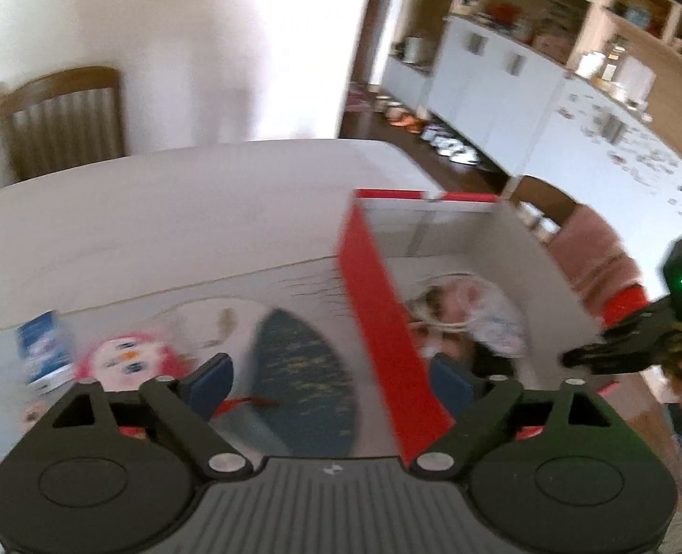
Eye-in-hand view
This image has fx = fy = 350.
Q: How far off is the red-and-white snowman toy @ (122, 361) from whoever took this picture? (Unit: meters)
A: 0.218
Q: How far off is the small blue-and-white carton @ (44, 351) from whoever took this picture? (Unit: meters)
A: 0.241
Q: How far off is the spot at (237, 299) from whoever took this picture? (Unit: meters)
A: 0.367
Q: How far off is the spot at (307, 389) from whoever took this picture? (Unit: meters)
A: 0.318
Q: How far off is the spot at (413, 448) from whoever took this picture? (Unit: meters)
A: 0.269
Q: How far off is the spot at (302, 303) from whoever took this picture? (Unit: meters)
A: 0.381
